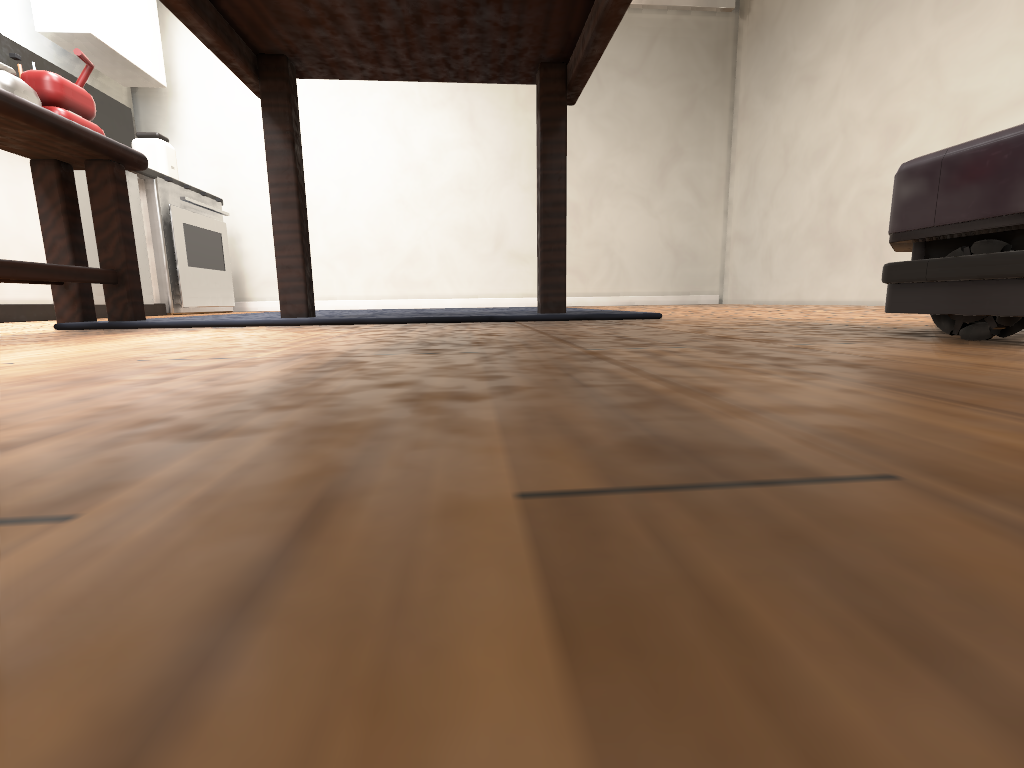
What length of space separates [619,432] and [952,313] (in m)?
0.679

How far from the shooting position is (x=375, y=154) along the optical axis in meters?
4.335

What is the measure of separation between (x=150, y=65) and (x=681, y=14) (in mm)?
4393

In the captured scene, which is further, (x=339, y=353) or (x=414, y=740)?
(x=339, y=353)

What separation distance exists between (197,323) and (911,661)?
1487 mm

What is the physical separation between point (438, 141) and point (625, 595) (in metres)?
4.858

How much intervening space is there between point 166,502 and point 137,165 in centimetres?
164.1

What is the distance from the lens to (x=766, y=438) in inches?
8.34

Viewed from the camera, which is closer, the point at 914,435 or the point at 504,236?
the point at 914,435

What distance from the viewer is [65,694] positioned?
0.077m

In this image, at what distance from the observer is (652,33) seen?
4.383 meters

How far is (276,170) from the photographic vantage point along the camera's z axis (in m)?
1.336

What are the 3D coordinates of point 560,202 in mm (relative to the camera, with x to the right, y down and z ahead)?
(142, -530, 1420)

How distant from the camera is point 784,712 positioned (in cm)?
7.2

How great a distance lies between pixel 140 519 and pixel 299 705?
0.100 meters

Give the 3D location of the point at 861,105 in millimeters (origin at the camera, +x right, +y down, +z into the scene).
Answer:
(2233, -1780, 3106)

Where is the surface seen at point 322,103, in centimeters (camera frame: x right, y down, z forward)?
(-164.9, -244.0, 422.8)

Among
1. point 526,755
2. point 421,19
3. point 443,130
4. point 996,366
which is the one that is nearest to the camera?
point 526,755

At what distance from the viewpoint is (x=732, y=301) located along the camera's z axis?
15.345 ft

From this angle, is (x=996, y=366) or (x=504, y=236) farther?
(x=504, y=236)

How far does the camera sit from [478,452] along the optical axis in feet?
0.650

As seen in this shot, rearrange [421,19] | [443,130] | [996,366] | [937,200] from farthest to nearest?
1. [443,130]
2. [421,19]
3. [937,200]
4. [996,366]

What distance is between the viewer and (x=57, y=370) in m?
0.477
